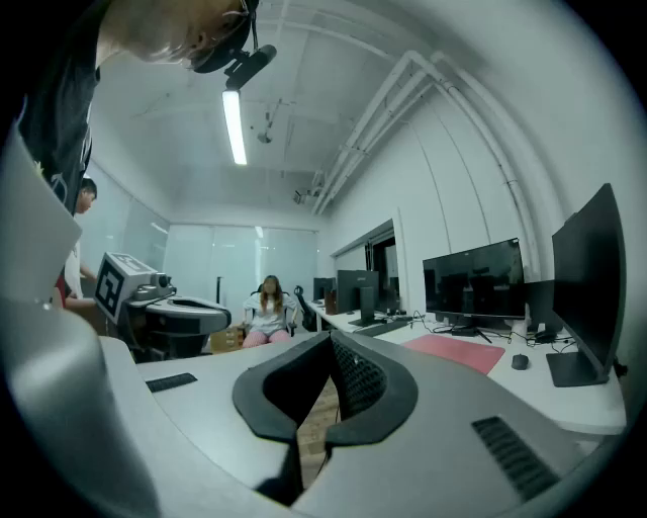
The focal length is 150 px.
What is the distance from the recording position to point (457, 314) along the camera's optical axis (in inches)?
27.18

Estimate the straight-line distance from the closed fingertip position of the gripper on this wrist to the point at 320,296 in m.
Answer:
2.150

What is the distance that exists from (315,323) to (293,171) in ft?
11.177

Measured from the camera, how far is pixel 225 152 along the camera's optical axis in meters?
2.403

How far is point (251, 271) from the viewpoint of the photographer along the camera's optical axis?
10.014 ft

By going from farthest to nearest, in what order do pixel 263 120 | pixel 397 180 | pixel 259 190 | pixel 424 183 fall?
1. pixel 259 190
2. pixel 263 120
3. pixel 397 180
4. pixel 424 183

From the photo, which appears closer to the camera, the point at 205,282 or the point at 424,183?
the point at 424,183

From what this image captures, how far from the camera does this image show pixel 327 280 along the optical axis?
7.587ft

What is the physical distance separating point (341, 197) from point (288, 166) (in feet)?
4.563

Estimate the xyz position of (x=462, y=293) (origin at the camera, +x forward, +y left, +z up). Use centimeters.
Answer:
(67.7, -74.9, -20.4)

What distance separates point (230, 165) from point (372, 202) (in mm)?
3168

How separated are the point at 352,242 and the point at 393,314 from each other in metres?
1.471

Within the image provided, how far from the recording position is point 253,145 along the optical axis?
2.412 m

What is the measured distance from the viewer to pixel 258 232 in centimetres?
319.8

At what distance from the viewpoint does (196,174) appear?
281.3 centimetres

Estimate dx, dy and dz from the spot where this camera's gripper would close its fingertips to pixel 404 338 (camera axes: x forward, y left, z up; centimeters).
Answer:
(65.6, -44.9, -41.1)

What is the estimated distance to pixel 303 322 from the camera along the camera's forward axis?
9.072ft

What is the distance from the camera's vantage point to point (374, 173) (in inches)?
75.51

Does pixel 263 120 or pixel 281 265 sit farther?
pixel 281 265

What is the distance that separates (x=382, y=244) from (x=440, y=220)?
1084 millimetres

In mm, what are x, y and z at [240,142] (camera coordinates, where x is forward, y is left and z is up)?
(1591, 1163, 1532)

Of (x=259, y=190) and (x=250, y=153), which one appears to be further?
(x=259, y=190)

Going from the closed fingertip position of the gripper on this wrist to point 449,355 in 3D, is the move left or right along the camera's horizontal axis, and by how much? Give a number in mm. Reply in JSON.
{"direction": "right", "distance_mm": 515}

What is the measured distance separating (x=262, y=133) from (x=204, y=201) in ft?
7.872

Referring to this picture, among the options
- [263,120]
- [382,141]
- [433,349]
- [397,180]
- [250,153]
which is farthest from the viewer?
[250,153]

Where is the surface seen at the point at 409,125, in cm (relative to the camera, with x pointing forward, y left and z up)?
(121.9, -87.9, 140.3)

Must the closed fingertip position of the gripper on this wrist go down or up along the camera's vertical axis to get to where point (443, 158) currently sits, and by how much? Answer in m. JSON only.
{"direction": "up", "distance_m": 0.860}
